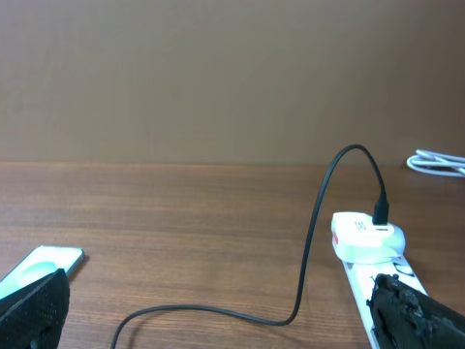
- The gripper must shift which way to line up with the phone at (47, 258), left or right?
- Left!
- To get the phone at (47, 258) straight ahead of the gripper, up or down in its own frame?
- Down.
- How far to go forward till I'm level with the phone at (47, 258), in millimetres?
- Approximately 227 mm.
